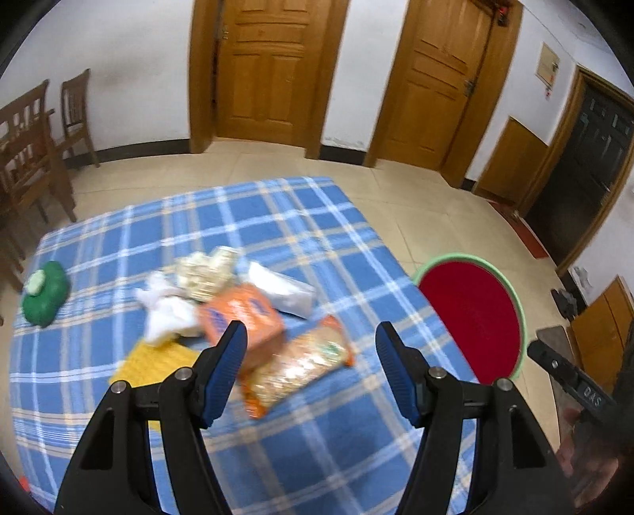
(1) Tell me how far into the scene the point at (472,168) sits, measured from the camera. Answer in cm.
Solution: Estimated at 176.3 centimeters.
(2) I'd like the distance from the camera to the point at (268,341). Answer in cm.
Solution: Roughly 15.4 centimeters.
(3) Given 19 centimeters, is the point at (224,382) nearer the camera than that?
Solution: yes
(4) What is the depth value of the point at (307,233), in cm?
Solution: The point at (307,233) sits about 31.3 centimeters away.
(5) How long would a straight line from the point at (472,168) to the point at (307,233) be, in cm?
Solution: The distance is about 220.5 centimeters.
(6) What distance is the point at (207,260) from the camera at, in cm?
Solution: 18.3 centimeters.
